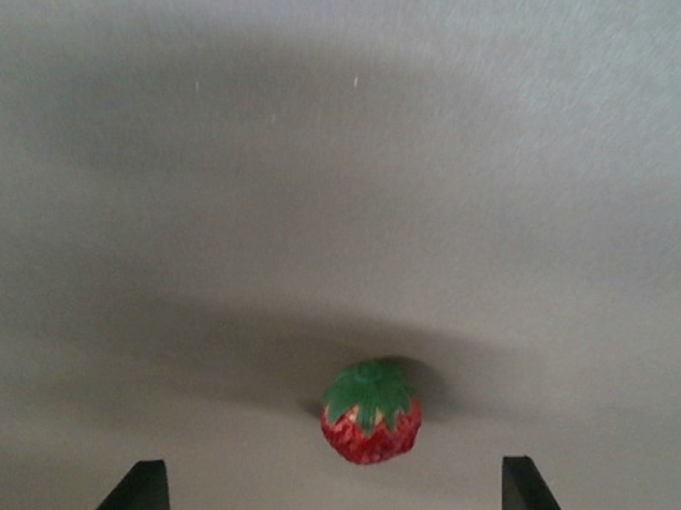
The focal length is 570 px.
**Where along the depth axis is the surface at (247,94), counting from the camera? Answer in inches. Roughly is fine. Just the number.**
7

**Given 3.2 inches, is the surface at (592,435) nearer the camera than that? (yes/no)**
no

**Is the surface at (614,406) more remote from the camera than the surface at (395,98)? (yes/no)**
yes

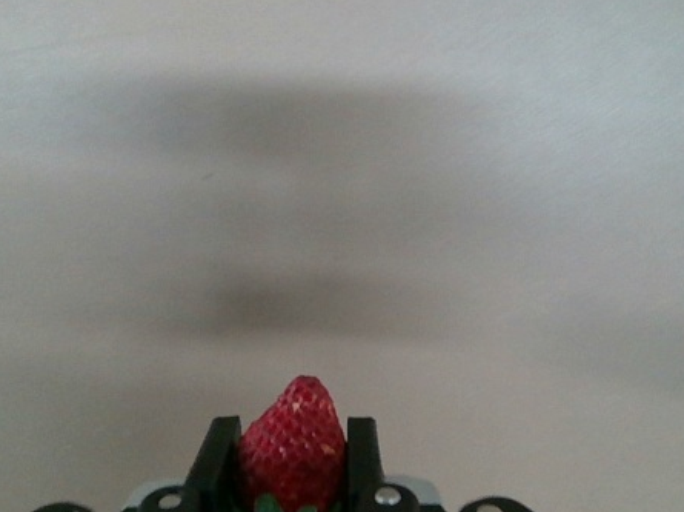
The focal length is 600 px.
**Where along the depth axis is the surface at (3,325), counting from the camera? Answer in inches. Roughly is fine. Just the number.**
12

**Given 9 inches, is the surface at (237,474) nearer the camera than that? (yes/no)**
yes

**Is the surface at (517,22) more remote from the camera than the surface at (102,274)? (yes/no)**
no

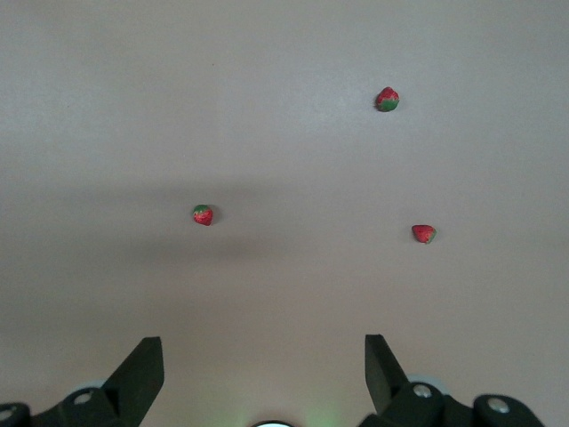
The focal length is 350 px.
**Where along the depth axis is the surface at (354,377), counting from the camera? Answer in inches. Roughly is fine. Just the number.**
27

**Given 10 inches, is the surface at (518,316) nearer the camera than that? (yes/no)**
no

